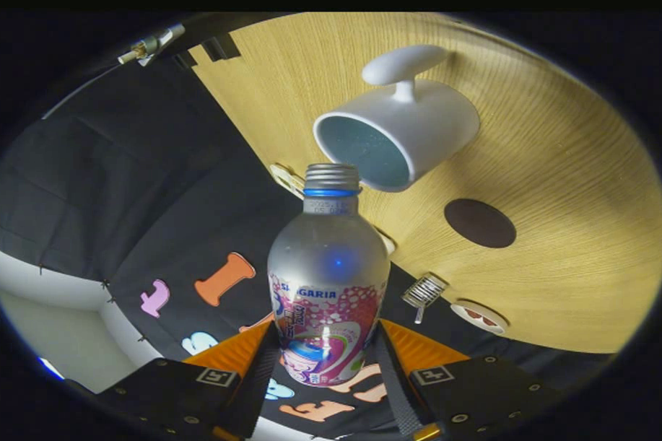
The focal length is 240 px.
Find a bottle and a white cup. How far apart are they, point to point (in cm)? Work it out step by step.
Bottle: at (327, 259), depth ≈ 9.2 cm
White cup: at (407, 123), depth ≈ 9.0 cm
Difference across the image ≈ 7.9 cm
Depth difference = 9.2 − 9.0 = 0.2 cm
Distance = √(difference across the image² + depth difference²) = √(7.9² + 0.2²) = 7.9 cm
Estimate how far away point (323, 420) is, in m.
0.638
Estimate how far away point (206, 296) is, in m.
0.687
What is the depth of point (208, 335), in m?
0.683
